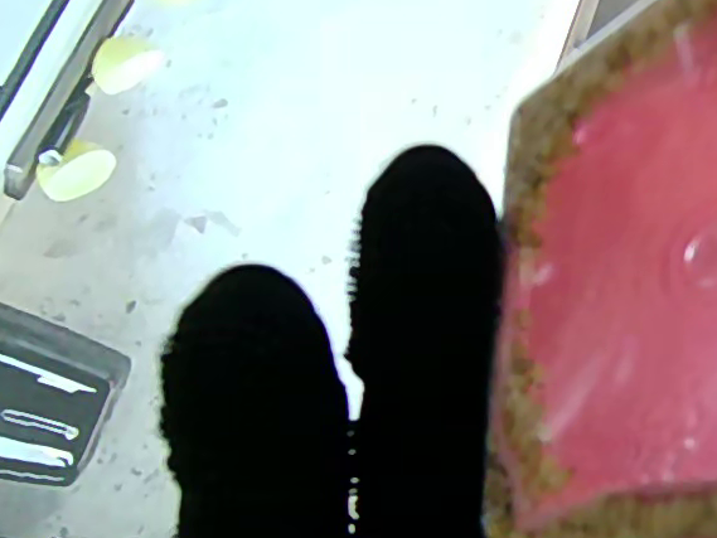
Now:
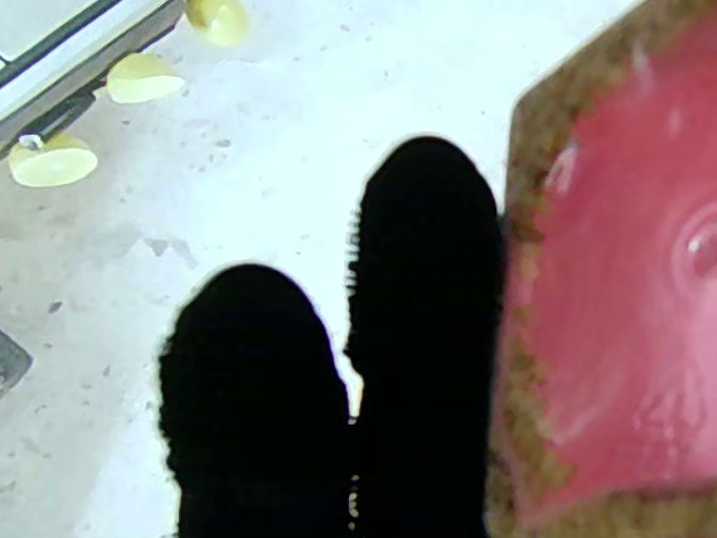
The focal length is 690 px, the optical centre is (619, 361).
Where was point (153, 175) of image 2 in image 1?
[168, 157]
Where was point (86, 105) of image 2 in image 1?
[84, 106]
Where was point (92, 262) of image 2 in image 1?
[147, 256]
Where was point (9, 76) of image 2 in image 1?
[6, 101]
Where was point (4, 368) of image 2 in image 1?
[110, 373]
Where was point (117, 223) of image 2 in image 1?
[154, 212]
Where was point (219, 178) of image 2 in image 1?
[229, 141]
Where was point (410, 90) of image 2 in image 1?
out of view
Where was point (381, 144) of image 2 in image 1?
[369, 58]
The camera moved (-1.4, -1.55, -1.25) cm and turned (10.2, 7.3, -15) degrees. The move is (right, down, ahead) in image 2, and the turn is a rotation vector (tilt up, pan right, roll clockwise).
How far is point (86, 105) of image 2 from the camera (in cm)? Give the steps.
Same point in image 1: (84, 106)
Lens distortion: small
Without the rotation = (84, 106) rotated by (-10.2, -7.3, 15) degrees = (49, 75)
Disparity in x = 49 - 86 = -37 px
Pixels from centre = 49 - 619 = -570 px
Depth = (focal length · move right - pixels from centre · move ahead) / disparity = (690 · (-1.4) - (-570) · (-1.25)) / (-37) = (-966 - 712.5) / (-37) = -1678.5 / (-37) = 45.4 cm
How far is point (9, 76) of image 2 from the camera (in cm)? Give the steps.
Same point in image 1: (6, 101)
Lens distortion: too large to triangulate
Depth ≈ 44.0 cm
